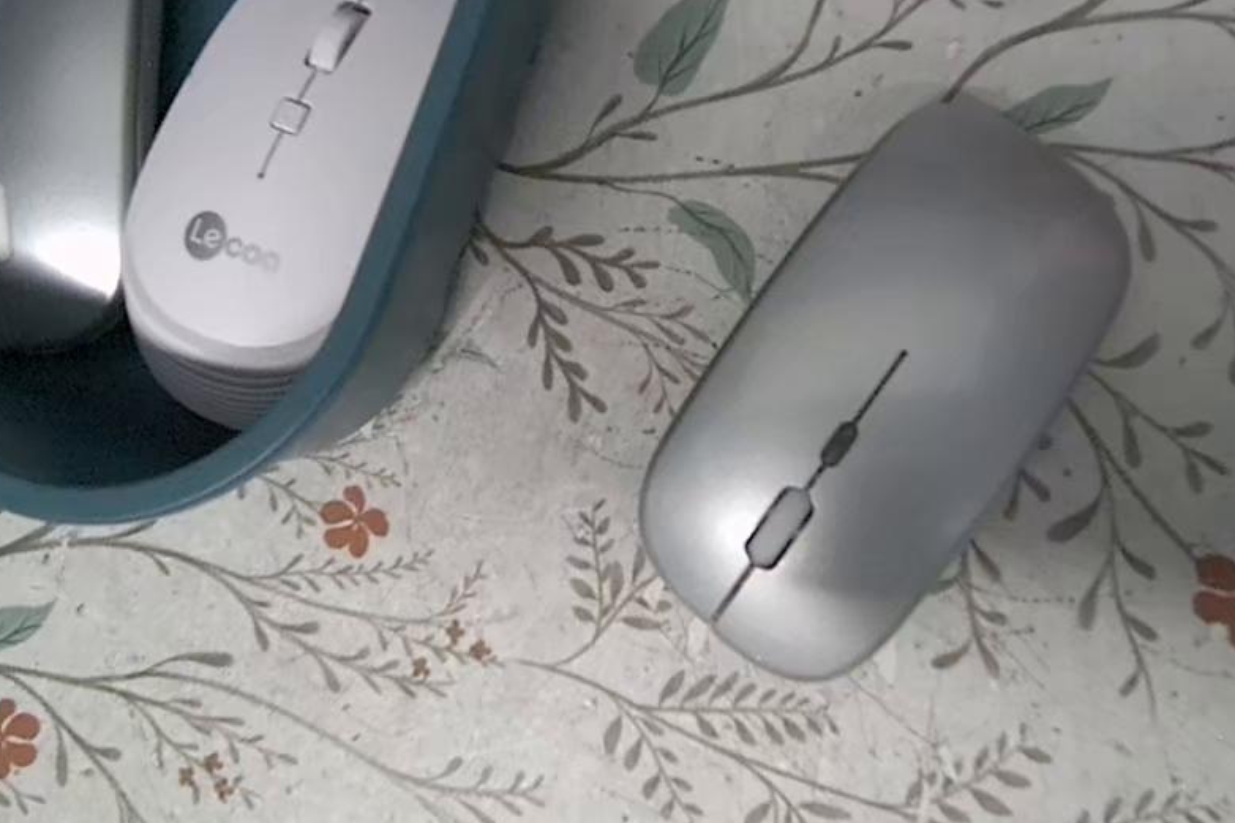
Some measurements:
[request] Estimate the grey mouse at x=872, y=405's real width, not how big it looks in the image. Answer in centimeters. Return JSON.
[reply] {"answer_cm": 5.6}
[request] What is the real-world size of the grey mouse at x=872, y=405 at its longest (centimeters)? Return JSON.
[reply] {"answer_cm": 10.9}
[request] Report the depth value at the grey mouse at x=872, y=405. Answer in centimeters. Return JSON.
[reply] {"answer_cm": 19.5}
